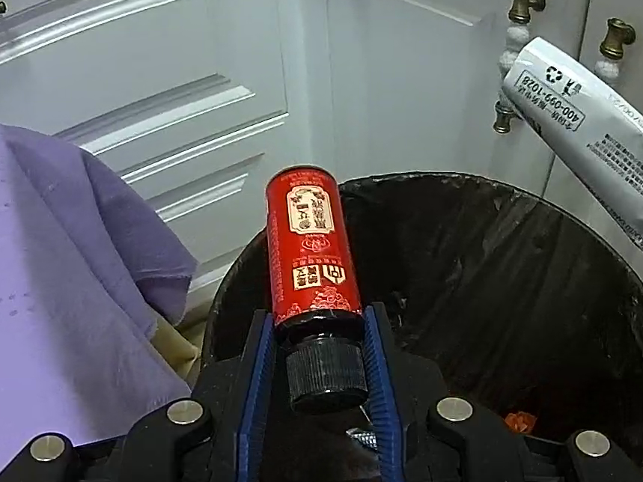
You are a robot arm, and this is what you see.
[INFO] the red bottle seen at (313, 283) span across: 2.2 cm.
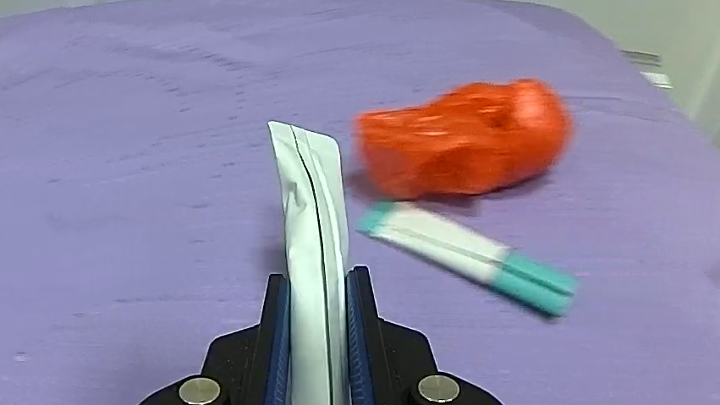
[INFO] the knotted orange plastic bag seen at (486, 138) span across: 4.4 cm.
